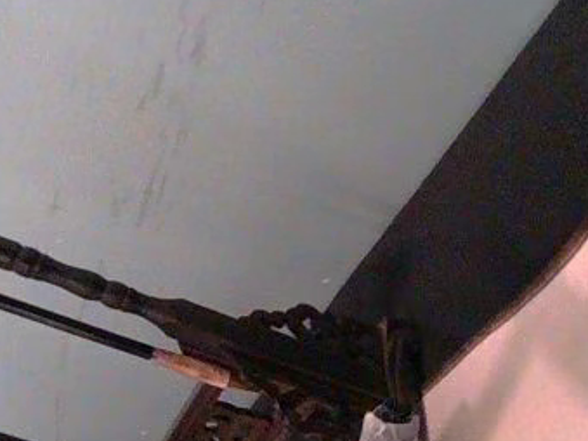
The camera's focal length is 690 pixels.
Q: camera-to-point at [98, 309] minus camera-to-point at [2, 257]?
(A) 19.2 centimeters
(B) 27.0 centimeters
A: B
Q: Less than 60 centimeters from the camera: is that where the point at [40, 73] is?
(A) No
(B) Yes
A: B
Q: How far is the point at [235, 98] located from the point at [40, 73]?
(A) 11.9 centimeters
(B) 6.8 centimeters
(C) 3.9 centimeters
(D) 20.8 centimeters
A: A
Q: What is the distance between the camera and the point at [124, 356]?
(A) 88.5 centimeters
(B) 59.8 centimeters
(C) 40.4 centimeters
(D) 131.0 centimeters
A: B
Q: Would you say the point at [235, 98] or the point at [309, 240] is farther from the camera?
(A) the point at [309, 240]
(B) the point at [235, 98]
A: A
